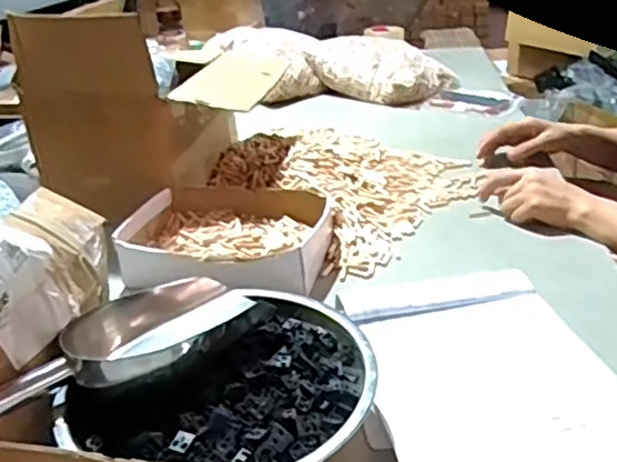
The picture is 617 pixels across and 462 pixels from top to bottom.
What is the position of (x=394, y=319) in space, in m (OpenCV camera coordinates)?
(0.087, 0.090, 0.664)

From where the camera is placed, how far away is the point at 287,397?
1.609 ft

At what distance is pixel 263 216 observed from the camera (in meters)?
0.878

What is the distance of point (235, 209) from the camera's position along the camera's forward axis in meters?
0.880

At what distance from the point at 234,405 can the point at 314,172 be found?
511 millimetres

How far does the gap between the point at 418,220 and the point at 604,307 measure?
0.277 metres

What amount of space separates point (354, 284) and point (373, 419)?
226 mm

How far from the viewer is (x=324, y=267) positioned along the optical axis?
800 millimetres

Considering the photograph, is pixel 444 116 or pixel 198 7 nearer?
pixel 444 116

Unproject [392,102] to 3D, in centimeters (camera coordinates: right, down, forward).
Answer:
(17.9, -27.4, 139.6)

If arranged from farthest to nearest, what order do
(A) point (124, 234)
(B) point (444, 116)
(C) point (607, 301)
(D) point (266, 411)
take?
1. (B) point (444, 116)
2. (A) point (124, 234)
3. (C) point (607, 301)
4. (D) point (266, 411)

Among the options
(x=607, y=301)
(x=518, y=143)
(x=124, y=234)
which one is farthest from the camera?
(x=518, y=143)

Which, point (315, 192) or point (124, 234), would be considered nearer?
point (124, 234)

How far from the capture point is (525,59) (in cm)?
179.2

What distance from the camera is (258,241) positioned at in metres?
0.807

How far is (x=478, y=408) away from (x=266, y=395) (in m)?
0.193

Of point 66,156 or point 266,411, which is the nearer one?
point 266,411

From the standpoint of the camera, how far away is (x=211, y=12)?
1.666 meters

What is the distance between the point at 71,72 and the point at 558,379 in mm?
658

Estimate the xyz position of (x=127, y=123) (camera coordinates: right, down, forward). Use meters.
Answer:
(-0.237, -0.140, 0.852)

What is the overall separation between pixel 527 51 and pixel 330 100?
2.171 ft

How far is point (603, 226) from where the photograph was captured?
79.5 cm

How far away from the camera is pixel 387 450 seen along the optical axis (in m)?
0.526
